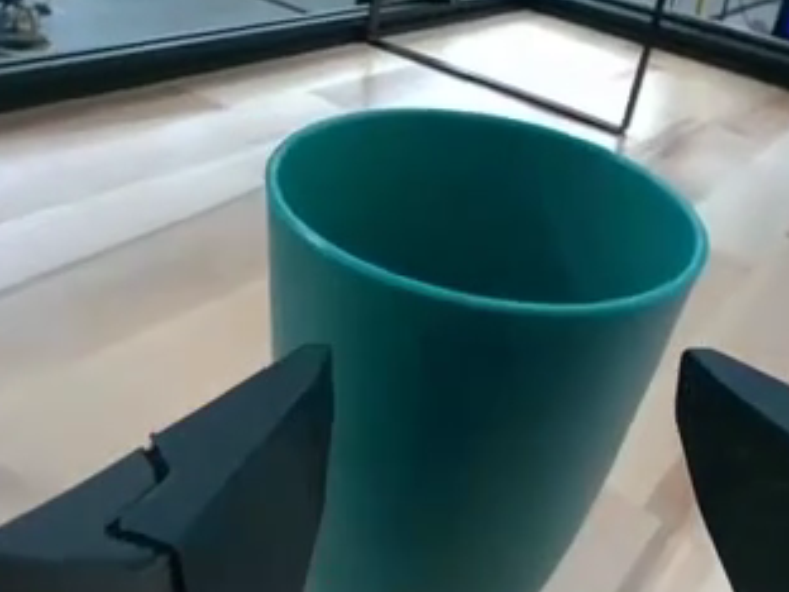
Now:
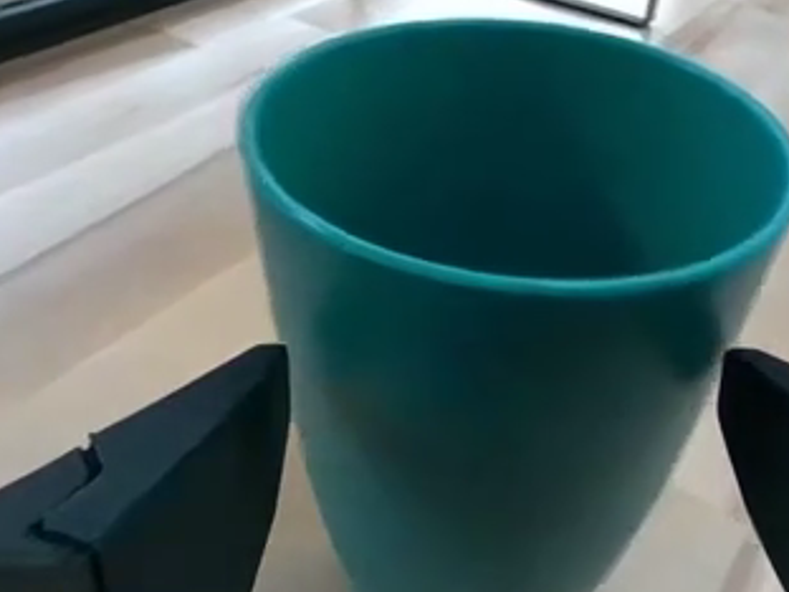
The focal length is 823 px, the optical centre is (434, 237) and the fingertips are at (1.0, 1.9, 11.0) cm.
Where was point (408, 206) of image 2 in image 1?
[401, 244]
